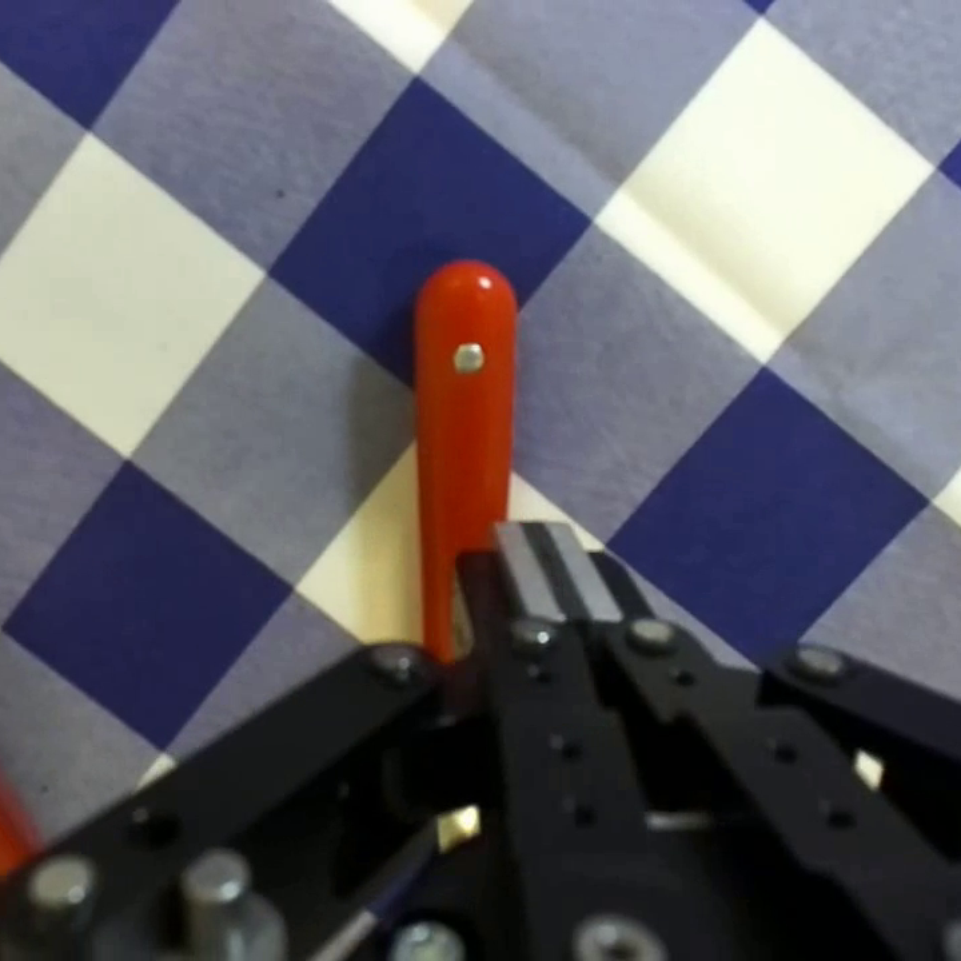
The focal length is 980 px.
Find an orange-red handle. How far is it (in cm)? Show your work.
Pixel: (463, 315)
Edge pixels: (418, 461), (510, 461)
Apparent size = 510 − 418 = 92 px
Physical size ≈ 1.6 cm
Distance = focal length × physical size ÷ apparent size = 980 × 1.6 ÷ 92 = 17.0 cm
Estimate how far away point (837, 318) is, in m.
0.173
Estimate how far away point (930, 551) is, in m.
0.178
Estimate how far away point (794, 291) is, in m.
0.172
